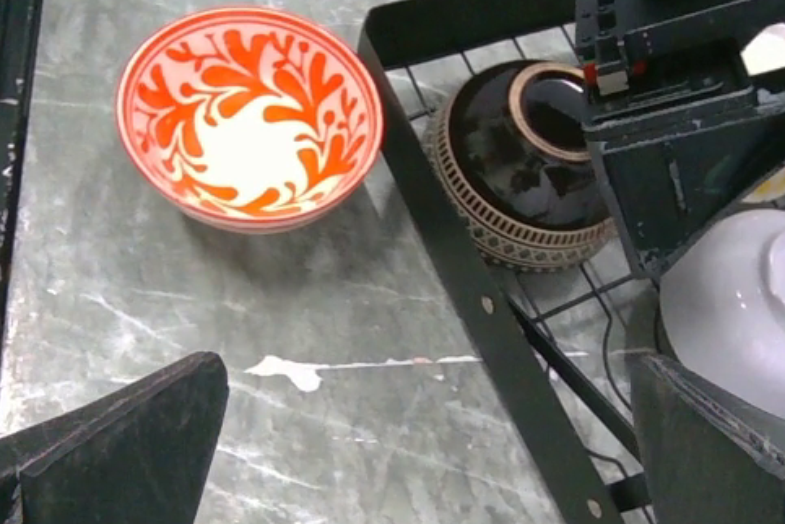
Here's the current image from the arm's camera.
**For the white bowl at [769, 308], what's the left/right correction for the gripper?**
0.149m right

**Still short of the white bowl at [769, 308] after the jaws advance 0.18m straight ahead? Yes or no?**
no

